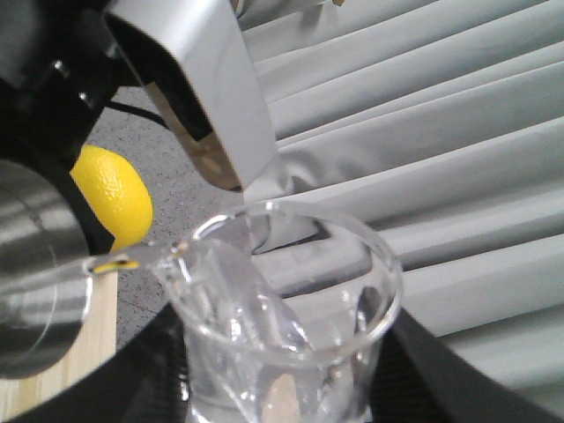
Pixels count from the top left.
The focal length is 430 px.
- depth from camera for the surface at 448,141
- 28 inches
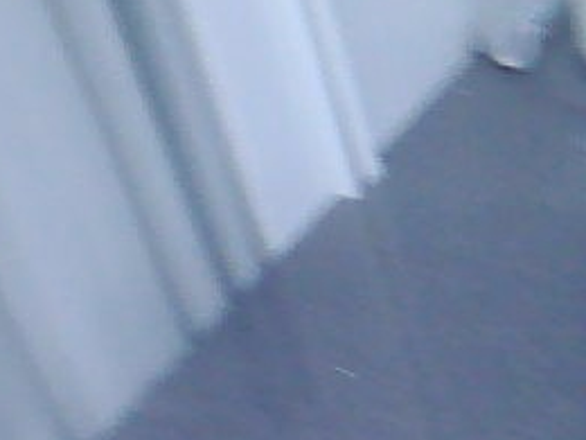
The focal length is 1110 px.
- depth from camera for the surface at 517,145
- 44 inches
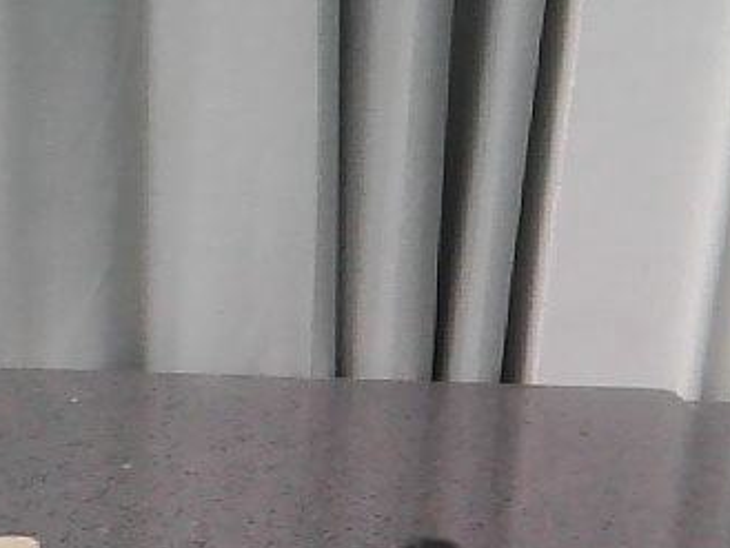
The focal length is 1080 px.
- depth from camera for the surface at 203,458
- 24 inches
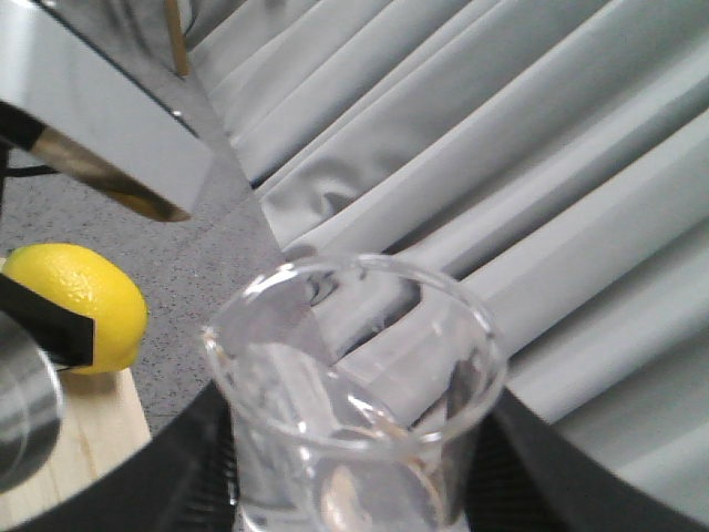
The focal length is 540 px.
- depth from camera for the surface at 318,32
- 32 inches
